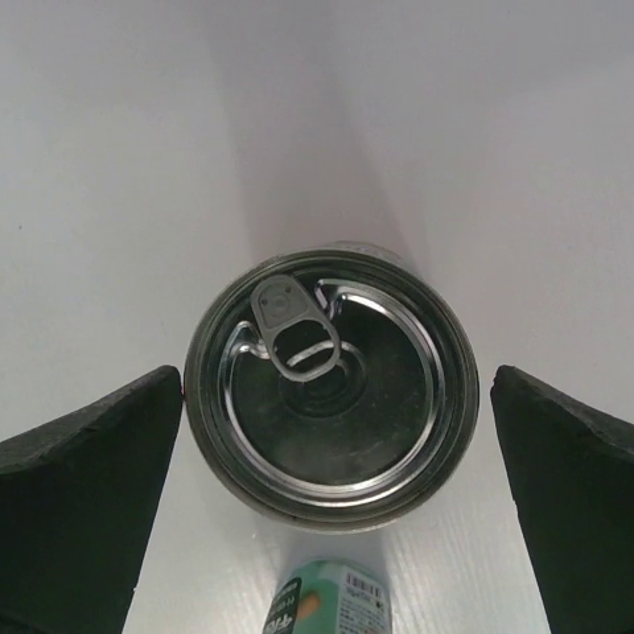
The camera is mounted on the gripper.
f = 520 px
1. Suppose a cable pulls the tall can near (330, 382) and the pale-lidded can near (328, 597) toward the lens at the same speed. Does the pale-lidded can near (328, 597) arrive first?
no
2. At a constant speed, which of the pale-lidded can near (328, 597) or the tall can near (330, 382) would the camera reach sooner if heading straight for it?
the tall can
